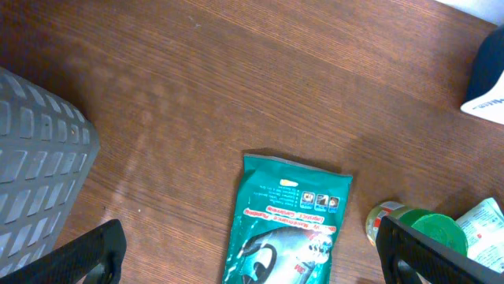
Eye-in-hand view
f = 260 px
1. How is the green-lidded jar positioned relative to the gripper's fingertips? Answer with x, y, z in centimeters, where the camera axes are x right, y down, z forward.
(18.2, 4.9, 16.1)
